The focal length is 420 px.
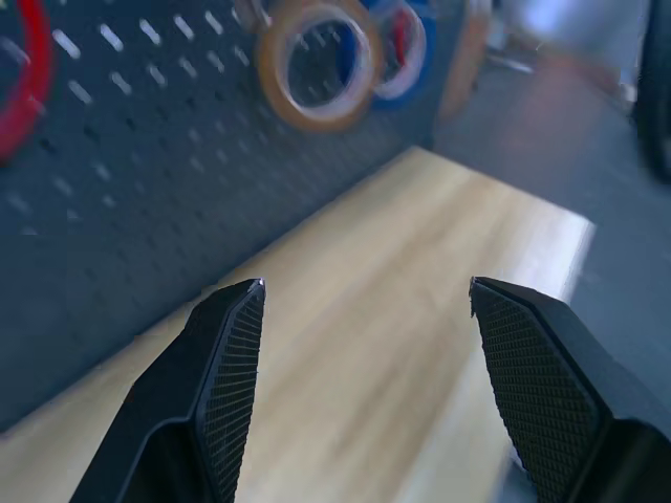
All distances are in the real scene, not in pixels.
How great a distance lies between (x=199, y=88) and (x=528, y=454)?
27.7 cm

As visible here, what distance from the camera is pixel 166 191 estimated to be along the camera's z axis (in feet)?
0.968

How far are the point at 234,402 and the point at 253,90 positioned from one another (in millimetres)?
286

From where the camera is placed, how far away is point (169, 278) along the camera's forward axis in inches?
13.66

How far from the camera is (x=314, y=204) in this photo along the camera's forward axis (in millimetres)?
496

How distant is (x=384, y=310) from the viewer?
0.407 meters

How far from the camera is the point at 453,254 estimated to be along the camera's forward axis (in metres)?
0.483

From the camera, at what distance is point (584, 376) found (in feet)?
0.205

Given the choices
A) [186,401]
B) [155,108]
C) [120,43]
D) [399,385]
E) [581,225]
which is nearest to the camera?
[186,401]

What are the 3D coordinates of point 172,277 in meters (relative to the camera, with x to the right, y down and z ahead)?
(-0.137, 0.020, 0.349)

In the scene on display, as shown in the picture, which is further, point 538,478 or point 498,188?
point 498,188

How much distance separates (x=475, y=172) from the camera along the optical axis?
0.635m

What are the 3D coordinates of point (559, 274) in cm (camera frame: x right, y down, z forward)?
(26.3, 2.4, 48.6)

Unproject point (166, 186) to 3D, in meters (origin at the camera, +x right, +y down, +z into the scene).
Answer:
(-0.120, -0.048, 0.293)

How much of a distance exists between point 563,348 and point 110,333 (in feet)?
1.100

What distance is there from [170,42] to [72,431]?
271mm

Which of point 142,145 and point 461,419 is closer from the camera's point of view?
point 142,145

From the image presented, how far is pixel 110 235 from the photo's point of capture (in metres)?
0.276

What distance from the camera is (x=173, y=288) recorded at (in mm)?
358

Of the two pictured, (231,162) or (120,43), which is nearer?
(120,43)

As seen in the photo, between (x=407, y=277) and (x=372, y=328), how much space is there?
0.083 metres

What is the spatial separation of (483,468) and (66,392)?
31.8 cm

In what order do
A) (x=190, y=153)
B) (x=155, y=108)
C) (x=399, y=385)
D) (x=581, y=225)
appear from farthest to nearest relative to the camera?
1. (x=581, y=225)
2. (x=399, y=385)
3. (x=190, y=153)
4. (x=155, y=108)
